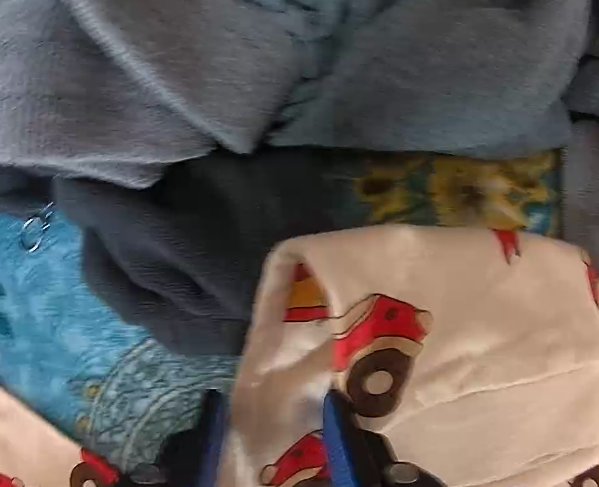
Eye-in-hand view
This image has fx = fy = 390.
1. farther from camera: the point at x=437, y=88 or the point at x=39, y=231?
point at x=39, y=231
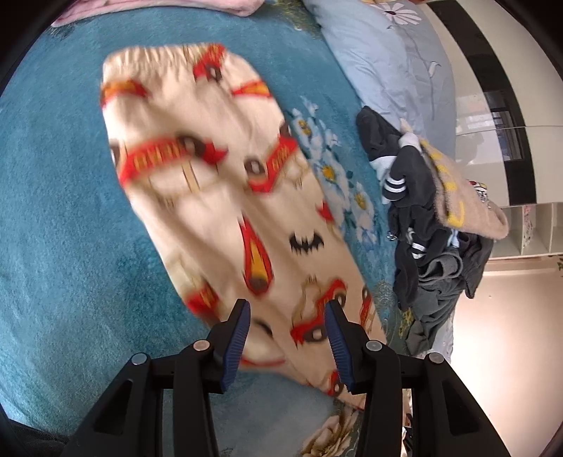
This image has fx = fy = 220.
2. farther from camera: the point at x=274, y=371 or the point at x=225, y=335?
point at x=274, y=371
